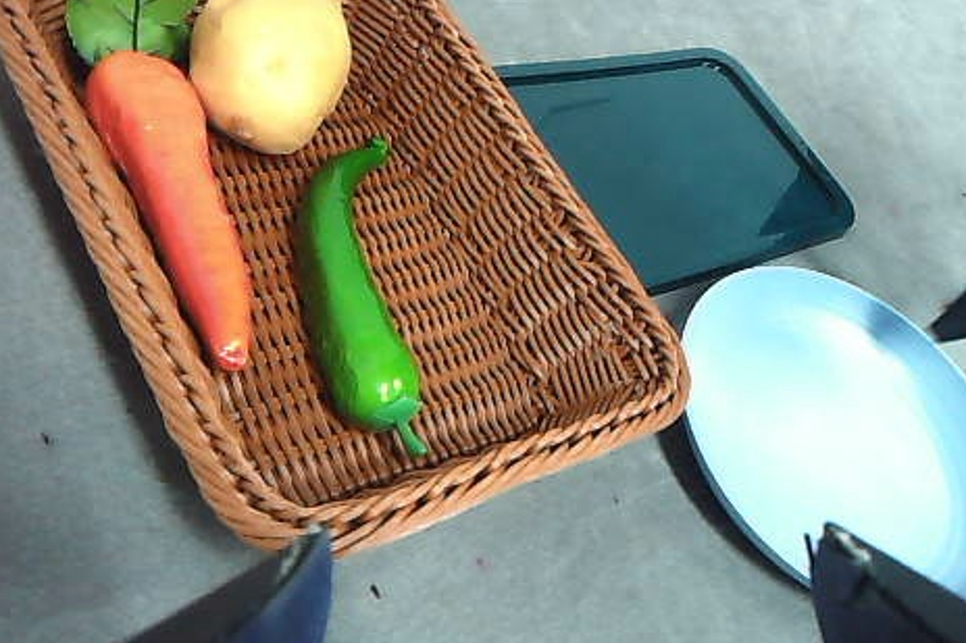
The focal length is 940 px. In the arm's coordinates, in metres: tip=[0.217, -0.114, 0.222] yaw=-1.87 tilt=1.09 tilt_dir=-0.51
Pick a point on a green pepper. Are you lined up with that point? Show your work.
Green pepper: pixel (367, 365)
Spot straight below the gripper: below the image
Offset right in the image ~ -0.017 m
Offset up in the image ~ 0.158 m
Image right, in the arm's axes = (cos(yaw), sin(yaw)) = (cos(-1.87), sin(-1.87)) = (-0.295, -0.956)
Image up, in the arm's axes = (-sin(yaw), cos(yaw)) = (0.956, -0.295)
Move = offset right * image right + offset up * image up = -0.017 * (-0.295, -0.956) + 0.158 * (0.956, -0.295) = (0.156, -0.030) m
New position = tip + move = (0.217, -0.114) + (0.156, -0.030) = (0.373, -0.144) m
Distance to move = sqrt(0.156**2 + (-0.030)**2) = 0.159 m
Lined up (within 0.02 m)? 0.159 >= 0.02, so no
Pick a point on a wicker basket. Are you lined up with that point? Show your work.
Wicker basket: pixel (548, 354)
Spot straight below the gripper: below the image
Offset right in the image ~ 0.060 m
Offset up in the image ~ 0.203 m
Image right, in the arm's axes = (cos(yaw), sin(yaw)) = (cos(-1.87), sin(-1.87)) = (-0.295, -0.956)
Image up, in the arm's axes = (-sin(yaw), cos(yaw)) = (0.956, -0.295)
Move = offset right * image right + offset up * image up = 0.060 * (-0.295, -0.956) + 0.203 * (0.956, -0.295) = (0.176, -0.117) m
New position = tip + move = (0.217, -0.114) + (0.176, -0.117) = (0.393, -0.231) m
Distance to move = sqrt(0.176**2 + (-0.117)**2) = 0.211 m
Lined up (within 0.02 m)? 0.211 >= 0.02, so no
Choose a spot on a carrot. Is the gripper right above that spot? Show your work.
Carrot: pixel (146, 111)
Spot straight below the gripper: below the image
Offset right in the image ~ -0.116 m
Offset up in the image ~ 0.241 m
Image right, in the arm's axes = (cos(yaw), sin(yaw)) = (cos(-1.87), sin(-1.87)) = (-0.295, -0.956)
Image up, in the arm's axes = (-sin(yaw), cos(yaw)) = (0.956, -0.295)
Move = offset right * image right + offset up * image up = -0.116 * (-0.295, -0.956) + 0.241 * (0.956, -0.295) = (0.265, 0.040) m
New position = tip + move = (0.217, -0.114) + (0.265, 0.040) = (0.482, -0.074) m
Distance to move = sqrt(0.265**2 + 0.040**2) = 0.268 m
Lined up (within 0.02 m)? 0.268 >= 0.02, so no
